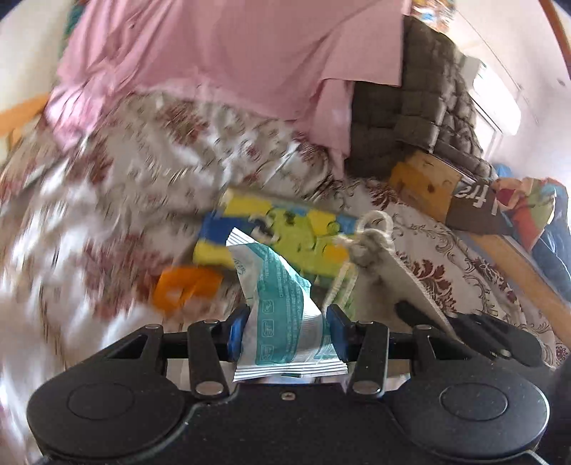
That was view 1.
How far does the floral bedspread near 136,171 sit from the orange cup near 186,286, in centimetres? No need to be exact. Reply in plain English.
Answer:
It comes to 30 centimetres.
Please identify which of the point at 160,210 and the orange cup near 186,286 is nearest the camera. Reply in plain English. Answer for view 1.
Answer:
That's the orange cup near 186,286.
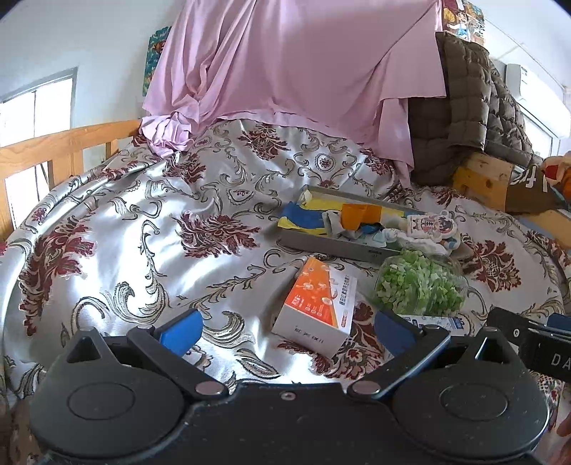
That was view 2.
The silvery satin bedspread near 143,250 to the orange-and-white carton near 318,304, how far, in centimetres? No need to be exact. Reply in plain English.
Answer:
Approximately 22 centimetres.
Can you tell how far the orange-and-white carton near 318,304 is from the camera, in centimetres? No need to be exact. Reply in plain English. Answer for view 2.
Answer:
It's about 29 centimetres away.
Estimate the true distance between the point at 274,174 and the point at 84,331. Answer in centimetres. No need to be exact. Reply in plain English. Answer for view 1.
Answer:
It's about 53 centimetres.
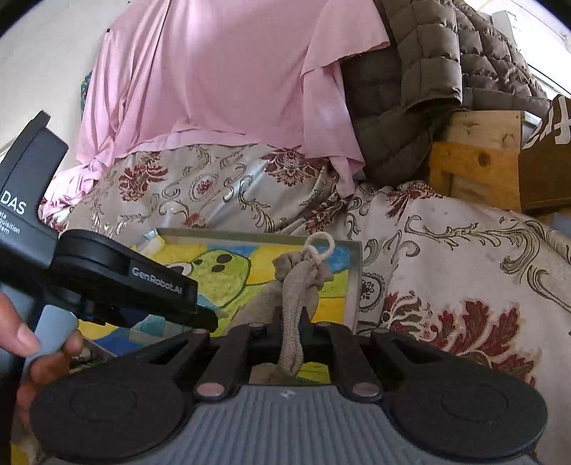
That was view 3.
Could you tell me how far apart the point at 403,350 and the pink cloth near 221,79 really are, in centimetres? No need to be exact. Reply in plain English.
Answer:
I get 96 centimetres.
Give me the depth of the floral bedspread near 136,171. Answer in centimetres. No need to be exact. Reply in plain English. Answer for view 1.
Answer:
Roughly 47 centimetres from the viewpoint.
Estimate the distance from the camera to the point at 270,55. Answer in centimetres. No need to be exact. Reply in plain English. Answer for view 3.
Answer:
75 centimetres, roughly.
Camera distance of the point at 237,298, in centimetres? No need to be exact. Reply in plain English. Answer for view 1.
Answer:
The depth is 37 centimetres.
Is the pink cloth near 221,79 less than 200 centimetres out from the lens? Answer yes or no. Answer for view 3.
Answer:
yes
